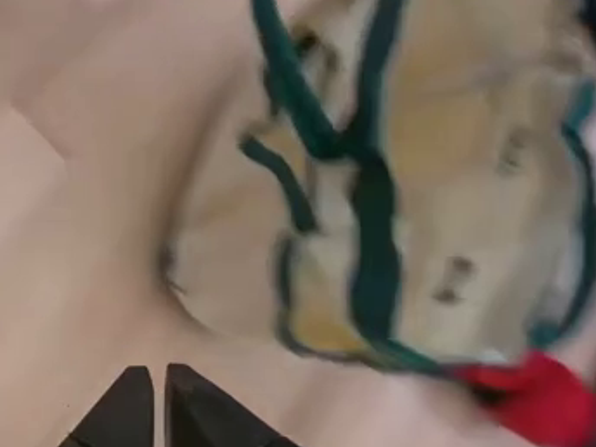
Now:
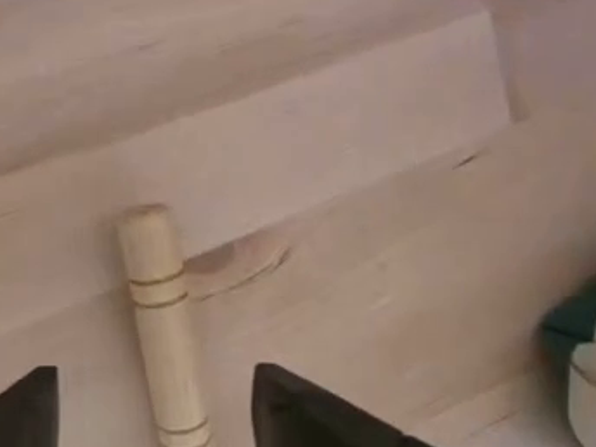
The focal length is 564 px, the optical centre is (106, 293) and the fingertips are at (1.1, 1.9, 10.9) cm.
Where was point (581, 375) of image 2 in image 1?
[179, 290]
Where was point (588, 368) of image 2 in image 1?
[180, 284]
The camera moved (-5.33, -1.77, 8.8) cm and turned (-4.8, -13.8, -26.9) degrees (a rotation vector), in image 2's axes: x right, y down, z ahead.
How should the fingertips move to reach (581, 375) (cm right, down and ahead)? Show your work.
In image 1: (179, 290)
Lens distortion: small
Corrected for the turn = (179, 290) rotated by (4.8, 13.8, 26.9) degrees = (324, 311)
Disparity in x = 324 - 581 = -257 px
Pixels from centre = 324 - 106 = 218 px
Depth = (focal length * move right - pixels from centre * move ahead) / disparity = (564 * (-5.33) - 218 * 8.8) / (-257) = (-3006.12 - 1918.4) / (-257) = -4924.52 / (-257) = 19.2 cm
Right of the camera ≈ 16.4 cm
Down from the camera ≈ 2.8 cm
Offset = (right, down, depth) - fingertips = (16.4, 2.8, 19.2) - (1.1, 1.9, 10.9) = (15.3, 0.9, 8.3) cm
Between the fingers? no
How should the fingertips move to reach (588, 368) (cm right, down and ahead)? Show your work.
In image 1: (180, 284)
Lens distortion: small
Corrected for the turn = (180, 284) rotated by (4.8, 13.8, 26.9) degrees = (328, 306)
Disparity in x = 328 - 588 = -260 px
Pixels from centre = 328 - 106 = 222 px
Depth = (focal length * move right - pixels from centre * move ahead) / disparity = (564 * (-5.33) - 222 * 8.8) / (-260) = (-3006.12 - 1953.6) / (-260) = -4959.72 / (-260) = 19.1 cm
Right of the camera ≈ 16.6 cm
Down from the camera ≈ 2.6 cm
Offset = (right, down, depth) - fingertips = (16.6, 2.6, 19.1) - (1.1, 1.9, 10.9) = (15.5, 0.7, 8.2) cm
Between the fingers? no
